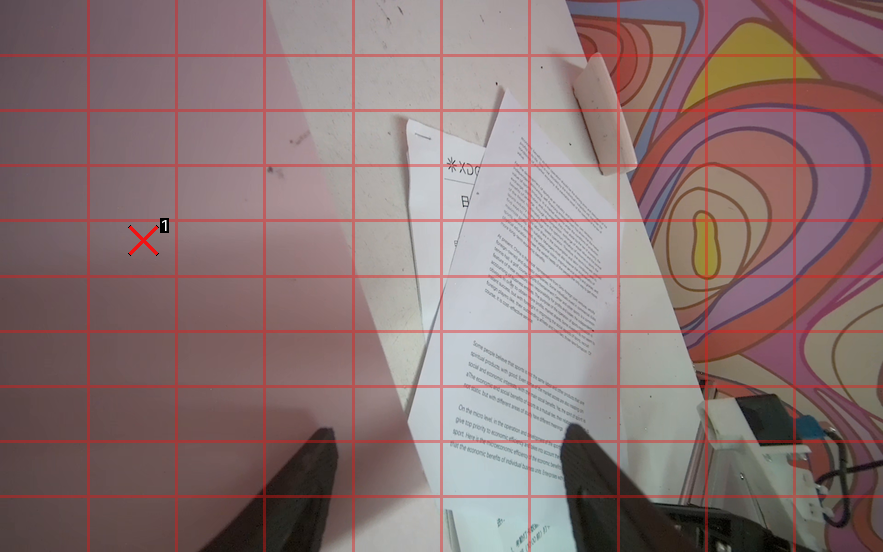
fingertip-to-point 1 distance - 9.9 centimeters.
